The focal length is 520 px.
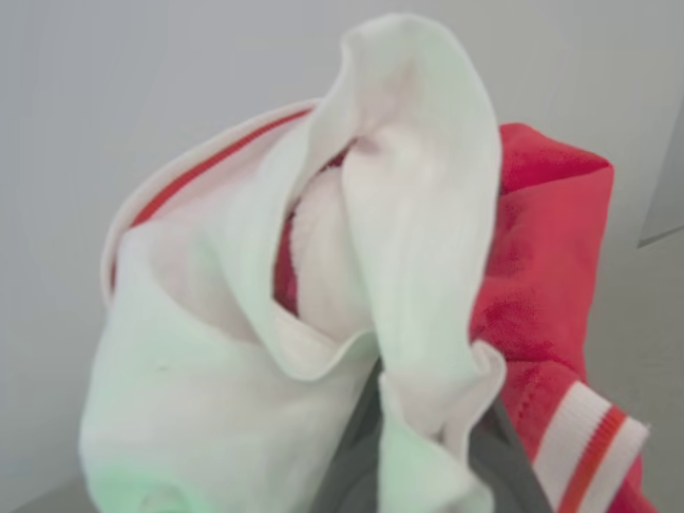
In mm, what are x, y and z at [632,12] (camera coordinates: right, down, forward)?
(319, -274, 535)

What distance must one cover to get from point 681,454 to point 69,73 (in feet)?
1.843

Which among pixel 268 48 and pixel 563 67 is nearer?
pixel 268 48

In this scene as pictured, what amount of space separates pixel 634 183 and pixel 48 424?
805 millimetres

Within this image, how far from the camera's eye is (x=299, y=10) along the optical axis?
44.1 cm

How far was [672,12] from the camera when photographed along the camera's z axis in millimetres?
555

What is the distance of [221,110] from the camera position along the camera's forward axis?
48.0 cm

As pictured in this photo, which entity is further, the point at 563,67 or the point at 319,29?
the point at 563,67

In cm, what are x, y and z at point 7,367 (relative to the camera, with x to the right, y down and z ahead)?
(-31.8, 10.8, 54.5)

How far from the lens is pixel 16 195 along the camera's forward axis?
0.480 metres

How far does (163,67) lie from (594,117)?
1.604 ft

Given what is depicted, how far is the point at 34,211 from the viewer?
0.493m

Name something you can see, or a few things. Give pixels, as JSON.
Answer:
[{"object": "garment", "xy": [290, 336]}]

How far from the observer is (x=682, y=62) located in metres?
0.610

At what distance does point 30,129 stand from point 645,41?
2.064 ft

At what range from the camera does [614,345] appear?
45.7 centimetres

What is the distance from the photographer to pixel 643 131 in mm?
667
